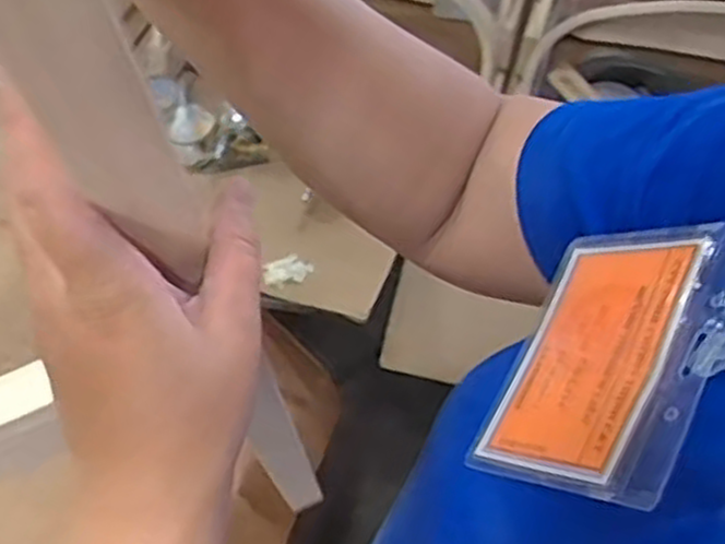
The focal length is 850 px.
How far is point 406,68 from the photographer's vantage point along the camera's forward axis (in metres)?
0.383

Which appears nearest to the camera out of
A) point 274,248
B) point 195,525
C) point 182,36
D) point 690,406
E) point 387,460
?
point 690,406

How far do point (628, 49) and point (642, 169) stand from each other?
1045mm

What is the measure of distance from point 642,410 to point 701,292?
1.71 inches

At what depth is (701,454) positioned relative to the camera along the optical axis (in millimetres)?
238

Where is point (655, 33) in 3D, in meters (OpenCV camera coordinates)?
(0.431, -0.351, 1.249)

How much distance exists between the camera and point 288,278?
104.7cm

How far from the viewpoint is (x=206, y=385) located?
27.8 cm

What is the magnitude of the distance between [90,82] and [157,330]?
0.083 m

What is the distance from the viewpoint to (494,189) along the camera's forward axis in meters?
0.393

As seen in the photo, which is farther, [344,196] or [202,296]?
[344,196]

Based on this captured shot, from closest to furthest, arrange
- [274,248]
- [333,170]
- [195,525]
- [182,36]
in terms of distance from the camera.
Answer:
1. [195,525]
2. [182,36]
3. [333,170]
4. [274,248]

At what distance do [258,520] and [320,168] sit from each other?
61.8cm

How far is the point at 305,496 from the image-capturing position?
79.7 cm

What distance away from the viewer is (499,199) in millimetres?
393

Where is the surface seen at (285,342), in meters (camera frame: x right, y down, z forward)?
(-0.099, 0.090, 1.090)

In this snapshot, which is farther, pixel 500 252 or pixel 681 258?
pixel 500 252

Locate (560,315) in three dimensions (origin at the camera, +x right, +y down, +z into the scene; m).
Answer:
(0.074, 0.016, 0.318)

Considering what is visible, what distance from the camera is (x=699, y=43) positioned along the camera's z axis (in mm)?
1248

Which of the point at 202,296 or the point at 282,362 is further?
the point at 282,362

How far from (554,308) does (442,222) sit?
0.102 m

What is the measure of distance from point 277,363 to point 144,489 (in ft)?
2.637

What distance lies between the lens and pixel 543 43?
108.0 centimetres
